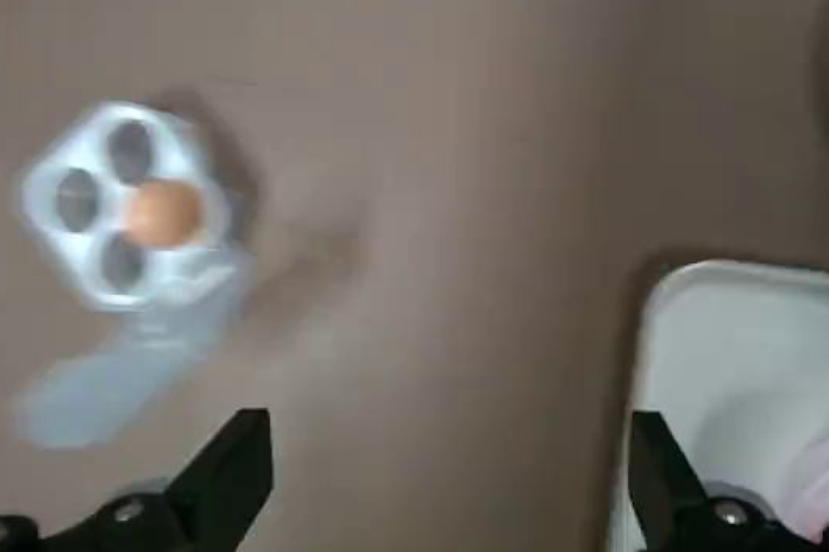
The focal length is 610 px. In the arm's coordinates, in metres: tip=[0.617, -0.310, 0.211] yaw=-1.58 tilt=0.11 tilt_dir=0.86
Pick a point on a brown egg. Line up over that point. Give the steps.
Brown egg: at (164, 214)
Spot straight below the gripper: (510, 287)
Gap right in the image: about -0.185 m
Gap up in the image: about 0.047 m
Image right, in the arm's axes = (cos(yaw), sin(yaw)) = (cos(-1.58), sin(-1.58)) = (-0.009, -1.000)
Image up, in the arm's axes = (-sin(yaw), cos(yaw)) = (1.000, -0.009)
Move = gap right * image right + gap up * image up = -0.185 * (-0.009, -1.000) + 0.047 * (1.000, -0.009) = (0.049, 0.185) m
Target = tip + move = (0.617, -0.310) + (0.049, 0.185) = (0.666, -0.125) m
Distance to move = sqrt(0.049^2 + 0.185^2) = 0.191 m
Lined up before moving (within 0.02 m)? 0.191 >= 0.02, so no
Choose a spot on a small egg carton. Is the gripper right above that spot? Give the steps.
Small egg carton: at (118, 146)
Spot straight below the gripper: (510, 287)
Gap right in the image: about -0.240 m
Gap up in the image: about 0.088 m
Image right, in the arm's axes = (cos(yaw), sin(yaw)) = (cos(-1.58), sin(-1.58)) = (-0.009, -1.000)
Image up, in the arm's axes = (-sin(yaw), cos(yaw)) = (1.000, -0.009)
Move = gap right * image right + gap up * image up = -0.240 * (-0.009, -1.000) + 0.088 * (1.000, -0.009) = (0.090, 0.239) m
Target = tip + move = (0.617, -0.310) + (0.090, 0.239) = (0.707, -0.071) m
Distance to move = sqrt(0.090^2 + 0.239^2) = 0.255 m
Lined up (within 0.02 m)? 0.255 >= 0.02, so no
